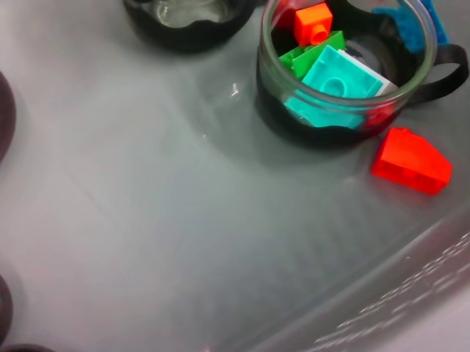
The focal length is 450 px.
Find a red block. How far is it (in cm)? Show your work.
Pixel: (408, 161)
Edges: (380, 148), (451, 173)
Size in pixels = sqrt((451 - 380)**2 + (173 - 148)**2) = 75 px
Real size ~ 3.5 cm
Depth = focal length * real size / size in pixels = 450 * 3.5 / 75 = 21.0 cm
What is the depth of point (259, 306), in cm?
20.2
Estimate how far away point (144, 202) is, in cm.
22.1
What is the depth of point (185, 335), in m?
0.20
